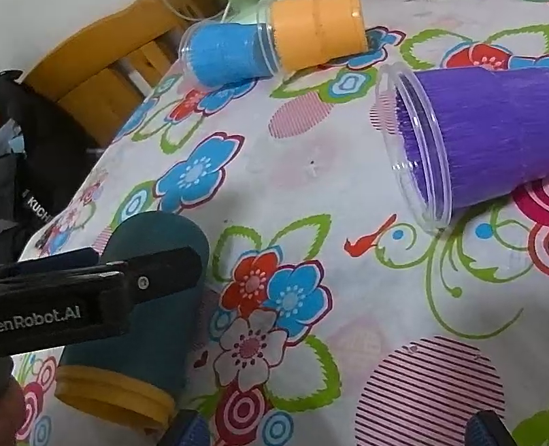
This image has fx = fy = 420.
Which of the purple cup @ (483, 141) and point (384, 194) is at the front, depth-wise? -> The purple cup @ (483, 141)
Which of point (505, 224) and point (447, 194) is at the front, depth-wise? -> Point (447, 194)
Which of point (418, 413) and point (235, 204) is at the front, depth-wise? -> Point (418, 413)
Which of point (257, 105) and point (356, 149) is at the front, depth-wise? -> Point (356, 149)
